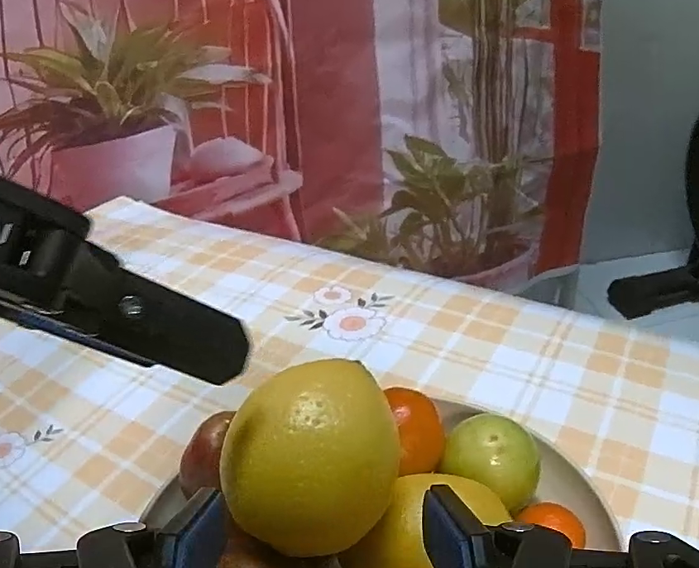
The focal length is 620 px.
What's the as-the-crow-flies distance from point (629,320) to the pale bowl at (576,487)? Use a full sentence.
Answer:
The direct distance between point (629,320) and the pale bowl at (576,487) works out to 1123 millimeters.
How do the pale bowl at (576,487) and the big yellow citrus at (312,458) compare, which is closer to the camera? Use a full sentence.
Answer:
In the depth comparison of the pale bowl at (576,487) and the big yellow citrus at (312,458), the closer one is the big yellow citrus.
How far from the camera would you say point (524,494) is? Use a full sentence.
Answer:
The camera depth at point (524,494) is 225 millimeters.
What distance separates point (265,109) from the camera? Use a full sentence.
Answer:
The photo places point (265,109) at a depth of 701 millimeters.
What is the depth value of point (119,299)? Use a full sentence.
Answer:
Judging by eye, point (119,299) is 129 millimeters from the camera.
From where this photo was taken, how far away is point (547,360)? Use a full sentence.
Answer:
The range from the camera to point (547,360) is 353 millimeters.
